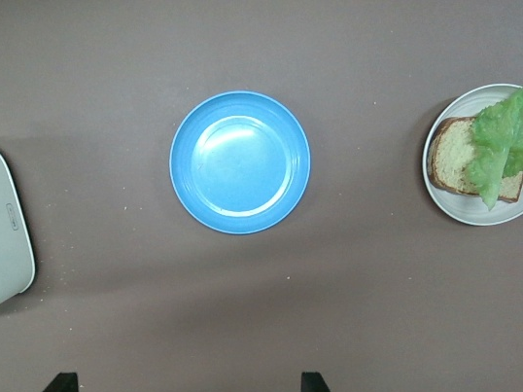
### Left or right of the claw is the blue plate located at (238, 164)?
For alignment with the blue plate located at (238, 164), the direction of travel is right.

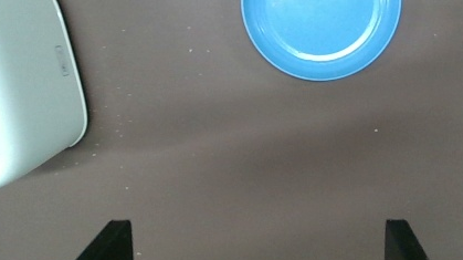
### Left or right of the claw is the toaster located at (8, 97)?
For alignment with the toaster located at (8, 97), the direction of travel is left.

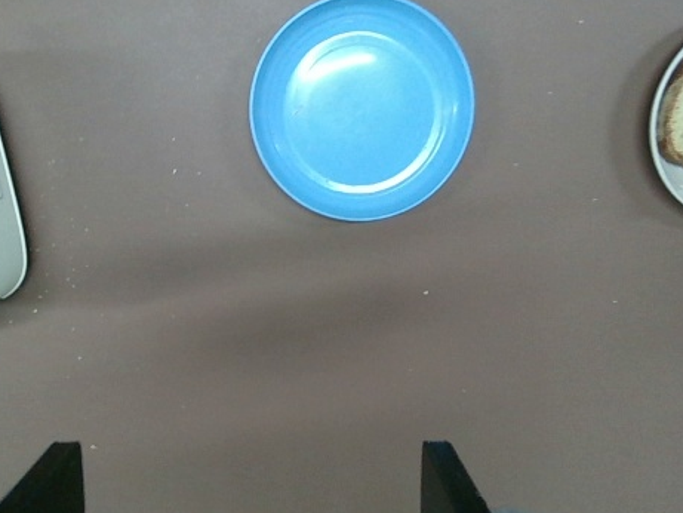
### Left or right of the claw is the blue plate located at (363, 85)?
For alignment with the blue plate located at (363, 85), the direction of travel is right.

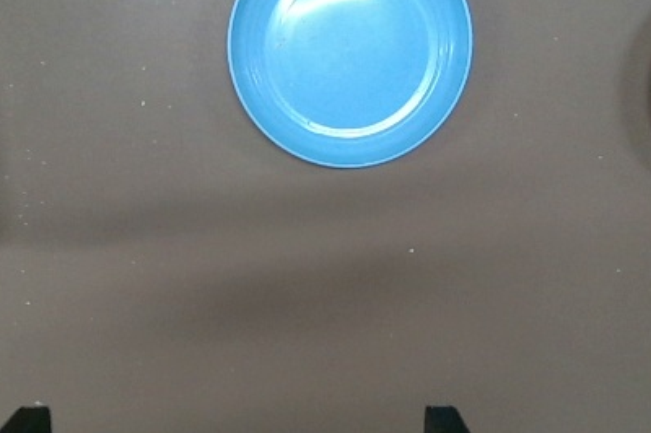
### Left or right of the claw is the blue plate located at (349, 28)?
For alignment with the blue plate located at (349, 28), the direction of travel is right.

